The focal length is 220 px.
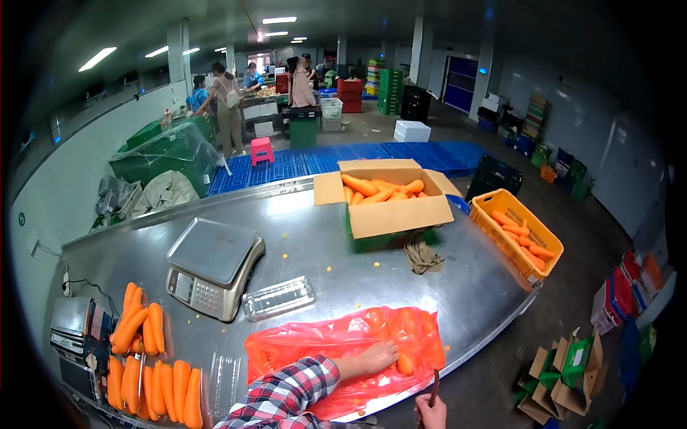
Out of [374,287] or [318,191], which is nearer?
[374,287]

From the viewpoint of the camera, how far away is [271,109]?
3542 millimetres

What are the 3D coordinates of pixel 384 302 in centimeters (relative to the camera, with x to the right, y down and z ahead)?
(11.9, 28.9, 68.1)

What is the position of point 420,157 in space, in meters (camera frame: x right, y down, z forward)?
(1.073, -0.855, 3.077)

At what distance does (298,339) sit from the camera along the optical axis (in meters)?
0.536

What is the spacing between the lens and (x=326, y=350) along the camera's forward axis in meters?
0.513

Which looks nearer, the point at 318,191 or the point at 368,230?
the point at 368,230

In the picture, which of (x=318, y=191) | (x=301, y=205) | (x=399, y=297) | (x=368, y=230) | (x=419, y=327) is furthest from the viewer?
(x=301, y=205)

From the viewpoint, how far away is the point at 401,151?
130.02 inches

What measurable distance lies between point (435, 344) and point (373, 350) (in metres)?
0.210

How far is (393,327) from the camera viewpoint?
0.565 metres

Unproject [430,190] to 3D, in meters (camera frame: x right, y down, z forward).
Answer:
(0.409, -0.122, 1.038)

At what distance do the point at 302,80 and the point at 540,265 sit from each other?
11.315ft

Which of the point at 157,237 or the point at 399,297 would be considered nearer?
the point at 399,297

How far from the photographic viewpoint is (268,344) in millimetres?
503

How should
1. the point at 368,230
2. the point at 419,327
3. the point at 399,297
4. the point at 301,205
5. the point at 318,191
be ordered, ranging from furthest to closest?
the point at 301,205, the point at 318,191, the point at 368,230, the point at 399,297, the point at 419,327

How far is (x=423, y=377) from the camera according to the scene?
1.431ft

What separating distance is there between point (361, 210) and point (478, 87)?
726.6cm

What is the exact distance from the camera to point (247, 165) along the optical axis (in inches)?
103.28

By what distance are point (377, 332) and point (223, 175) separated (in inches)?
100.94

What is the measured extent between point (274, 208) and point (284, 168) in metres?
1.692

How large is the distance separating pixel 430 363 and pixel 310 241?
0.635 metres

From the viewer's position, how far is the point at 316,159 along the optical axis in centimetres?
279.3
